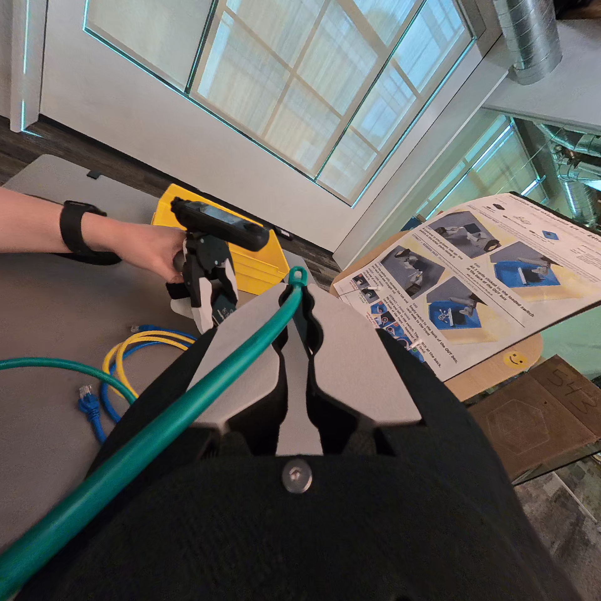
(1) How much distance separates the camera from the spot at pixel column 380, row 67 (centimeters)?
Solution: ~259.8 cm
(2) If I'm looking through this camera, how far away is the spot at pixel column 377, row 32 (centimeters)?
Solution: ~239.9 cm
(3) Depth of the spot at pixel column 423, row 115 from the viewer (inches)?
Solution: ~117.2 in
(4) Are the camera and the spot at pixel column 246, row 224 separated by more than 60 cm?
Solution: no
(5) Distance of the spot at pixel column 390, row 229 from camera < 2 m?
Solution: no
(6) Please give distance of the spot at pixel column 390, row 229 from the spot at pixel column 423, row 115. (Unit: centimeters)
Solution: ~134.2 cm
